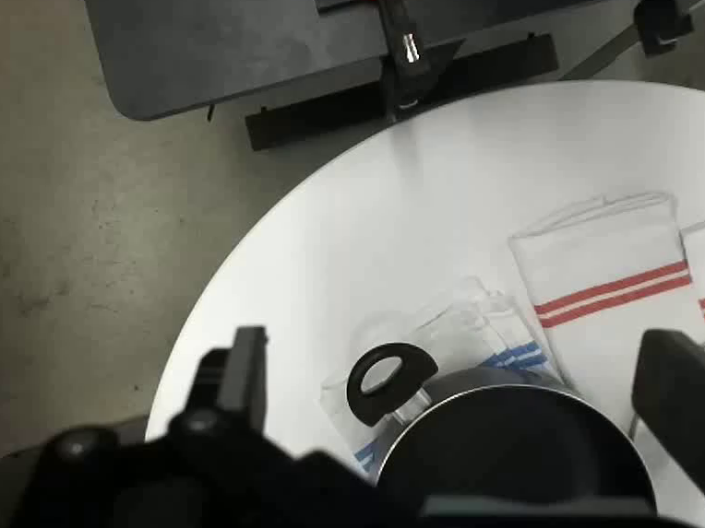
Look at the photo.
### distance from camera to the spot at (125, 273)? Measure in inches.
approx. 59.8 inches

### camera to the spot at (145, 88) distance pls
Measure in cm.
approx. 53.2 centimeters

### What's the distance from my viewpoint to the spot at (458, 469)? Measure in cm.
approx. 66.6 centimeters

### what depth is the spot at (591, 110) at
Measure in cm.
approx. 67.4 centimeters

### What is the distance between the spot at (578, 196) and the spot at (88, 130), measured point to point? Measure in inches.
approx. 46.6 inches

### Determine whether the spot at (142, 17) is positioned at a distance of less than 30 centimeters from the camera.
no

